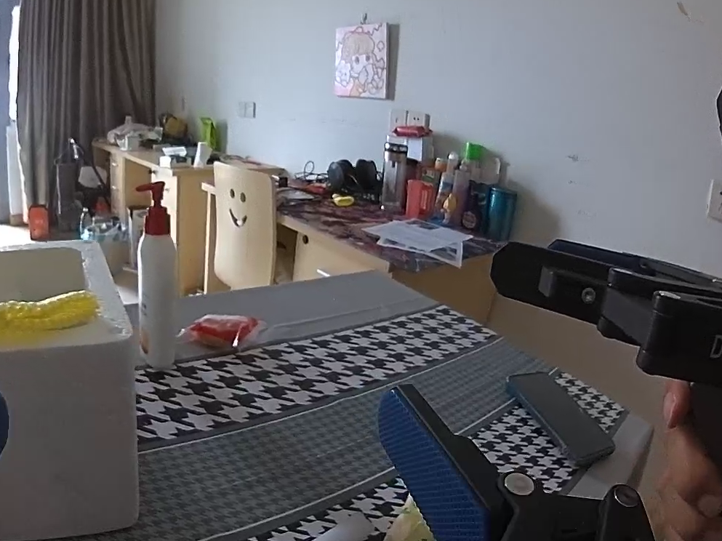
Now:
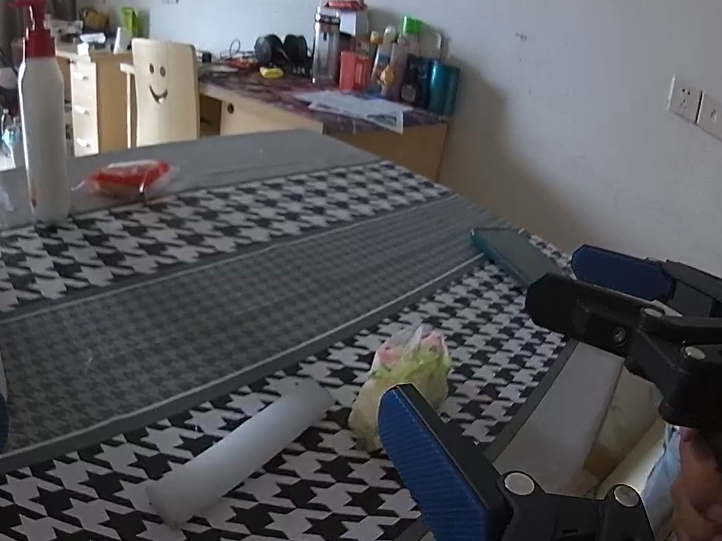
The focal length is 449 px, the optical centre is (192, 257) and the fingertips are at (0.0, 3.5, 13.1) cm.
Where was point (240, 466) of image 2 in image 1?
out of view
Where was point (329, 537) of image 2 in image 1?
out of view
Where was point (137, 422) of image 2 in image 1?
[233, 538]
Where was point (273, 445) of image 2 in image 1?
out of view
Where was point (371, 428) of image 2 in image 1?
out of view
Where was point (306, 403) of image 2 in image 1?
[354, 529]
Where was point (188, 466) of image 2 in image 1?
out of view
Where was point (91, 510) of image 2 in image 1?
out of view
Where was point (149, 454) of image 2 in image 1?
out of view
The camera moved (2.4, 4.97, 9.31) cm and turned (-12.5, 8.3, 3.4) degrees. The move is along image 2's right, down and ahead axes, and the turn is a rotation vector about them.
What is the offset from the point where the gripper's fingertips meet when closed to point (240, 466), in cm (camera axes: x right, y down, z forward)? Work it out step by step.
Match in image 1: out of view, so can't triangulate
Estimated depth ≈ 18.1 cm
Right of the camera ≈ 2.1 cm
Down from the camera ≈ 9.1 cm
Offset = (right, down, depth) - fingertips = (2.1, 9.1, 18.1) - (0.0, 3.5, 13.1) = (2.1, 5.6, 5.0) cm
Would closing now pinch that exact spot? no
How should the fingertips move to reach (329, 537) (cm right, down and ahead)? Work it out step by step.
Match in image 1: out of view, so can't triangulate
Estimated depth ≈ 15.6 cm
Right of the camera ≈ 5.8 cm
Down from the camera ≈ 11.8 cm
Offset = (right, down, depth) - fingertips = (5.8, 11.8, 15.6) - (0.0, 3.5, 13.1) = (5.8, 8.3, 2.5) cm
Would closing now pinch that exact spot? no
